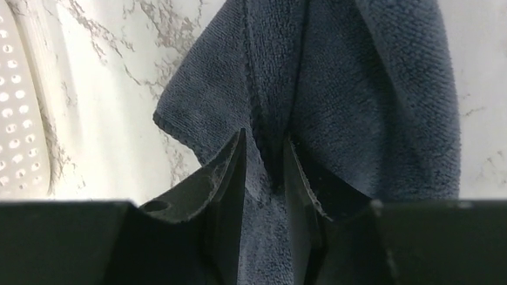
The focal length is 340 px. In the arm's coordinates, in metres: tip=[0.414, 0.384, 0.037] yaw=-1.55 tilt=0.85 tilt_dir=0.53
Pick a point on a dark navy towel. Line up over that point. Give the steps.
Dark navy towel: pixel (324, 49)
Spot straight below the gripper: (263, 140)
Offset right in the picture: about 0.024 m
Offset up in the picture: about 0.040 m
Picture right, in the arm's axes = (cos(yaw), sin(yaw)) = (cos(-1.55), sin(-1.55)) = (0.021, -1.000)
Picture up, in the arm's axes = (-sin(yaw), cos(yaw)) = (1.000, 0.021)
Move = offset right * picture right + offset up * picture up = 0.024 * (0.021, -1.000) + 0.040 * (1.000, 0.021) = (0.041, -0.023) m
Target = tip + move = (0.414, 0.384) + (0.041, -0.023) = (0.455, 0.361) m
Length of the move = sqrt(0.041^2 + (-0.023)^2) = 0.047 m
Lined up before the move (within 0.02 m)? 0.047 >= 0.02, so no
